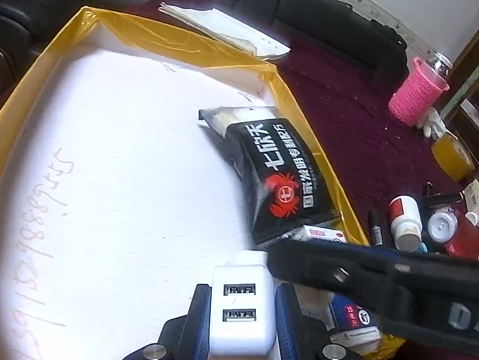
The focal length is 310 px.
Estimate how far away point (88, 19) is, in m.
0.230
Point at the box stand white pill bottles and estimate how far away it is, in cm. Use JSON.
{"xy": [405, 222], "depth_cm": 27.2}
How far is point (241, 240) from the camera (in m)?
0.196
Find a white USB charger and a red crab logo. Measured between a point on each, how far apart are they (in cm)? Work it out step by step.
White USB charger: at (240, 313), depth ~ 9.8 cm
Red crab logo: at (284, 196), depth ~ 19.2 cm
Offset across the image ~ 5.2 cm
Depth offset = 19.2 - 9.8 = 9.4 cm
Straight-line distance = sqrt(offset across the image**2 + depth offset**2) = sqrt(5.2**2 + 9.4**2) = 10.7 cm
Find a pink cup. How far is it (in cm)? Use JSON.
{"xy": [415, 92], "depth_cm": 53.3}
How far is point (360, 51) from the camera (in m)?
1.347
